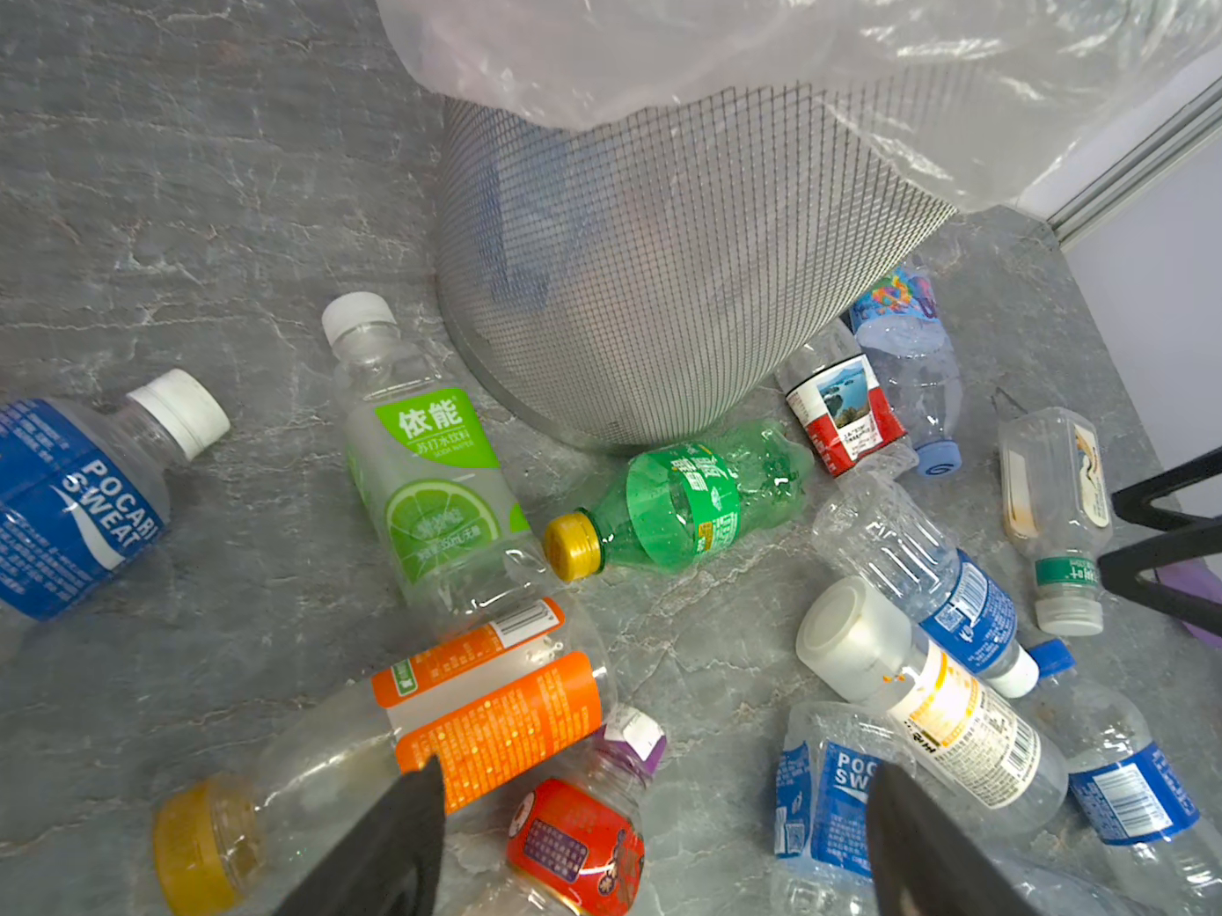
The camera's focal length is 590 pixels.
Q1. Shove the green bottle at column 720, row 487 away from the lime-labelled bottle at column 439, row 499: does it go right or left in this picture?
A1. Right.

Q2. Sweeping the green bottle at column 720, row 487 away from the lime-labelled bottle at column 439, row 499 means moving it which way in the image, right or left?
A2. Right.

